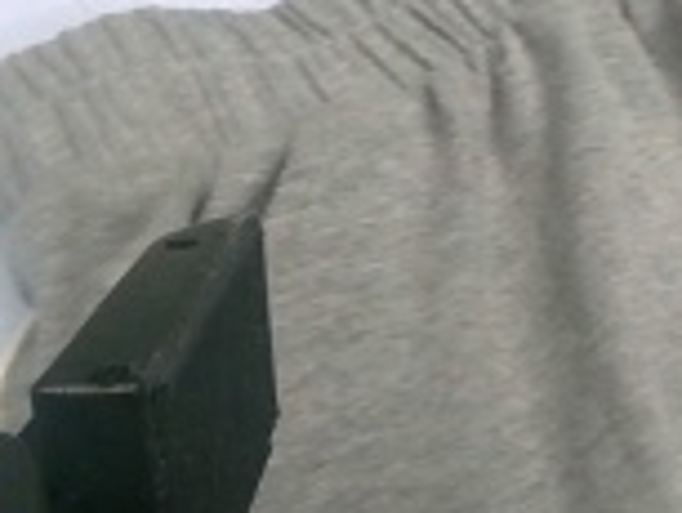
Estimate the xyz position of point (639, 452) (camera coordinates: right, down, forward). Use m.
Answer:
(0.060, 0.039, 0.185)

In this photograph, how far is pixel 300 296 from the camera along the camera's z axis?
202mm

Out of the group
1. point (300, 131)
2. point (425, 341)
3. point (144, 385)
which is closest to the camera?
point (144, 385)

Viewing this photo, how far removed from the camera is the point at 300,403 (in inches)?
7.46

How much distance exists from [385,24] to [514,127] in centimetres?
4.2

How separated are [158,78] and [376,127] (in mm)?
50

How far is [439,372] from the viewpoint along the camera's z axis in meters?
0.193

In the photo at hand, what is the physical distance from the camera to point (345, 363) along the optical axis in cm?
19.4

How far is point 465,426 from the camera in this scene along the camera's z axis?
18.7 cm

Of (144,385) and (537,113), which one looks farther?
(537,113)

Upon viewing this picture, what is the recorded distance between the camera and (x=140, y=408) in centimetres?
7.6

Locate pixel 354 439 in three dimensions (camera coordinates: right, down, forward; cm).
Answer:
(0.3, 3.5, 18.6)

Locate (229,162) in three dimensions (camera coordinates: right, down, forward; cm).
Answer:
(-2.3, -2.0, 21.8)

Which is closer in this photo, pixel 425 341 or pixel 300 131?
pixel 425 341

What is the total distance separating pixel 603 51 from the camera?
0.790ft

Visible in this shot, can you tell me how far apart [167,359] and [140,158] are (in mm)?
142

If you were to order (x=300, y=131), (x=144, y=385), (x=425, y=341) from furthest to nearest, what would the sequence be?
(x=300, y=131) → (x=425, y=341) → (x=144, y=385)

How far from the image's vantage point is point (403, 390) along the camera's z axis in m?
0.191

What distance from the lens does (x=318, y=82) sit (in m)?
0.232

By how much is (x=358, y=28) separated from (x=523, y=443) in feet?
0.365

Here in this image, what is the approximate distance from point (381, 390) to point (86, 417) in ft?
0.388

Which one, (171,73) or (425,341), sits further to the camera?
(171,73)

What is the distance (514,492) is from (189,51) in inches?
4.98
